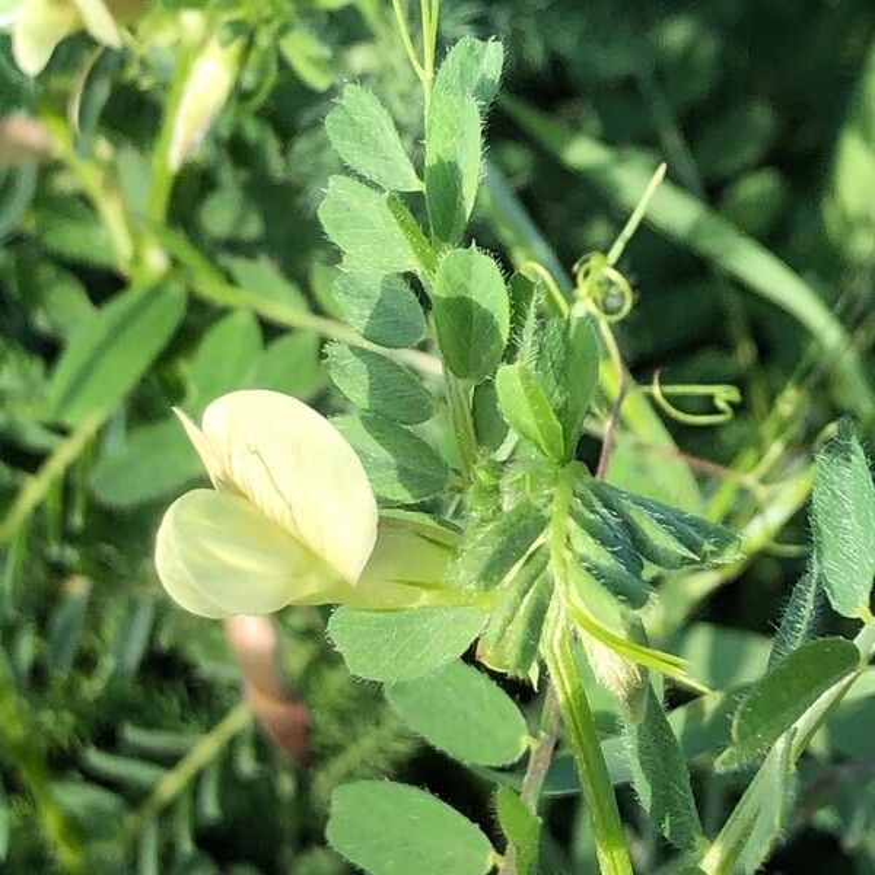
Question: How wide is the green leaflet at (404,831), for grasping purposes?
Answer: 0.3 in

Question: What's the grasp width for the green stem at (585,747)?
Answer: 0.1 in

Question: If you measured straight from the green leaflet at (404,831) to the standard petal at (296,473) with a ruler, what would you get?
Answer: 1.9 in

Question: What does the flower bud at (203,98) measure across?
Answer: 0.2 in

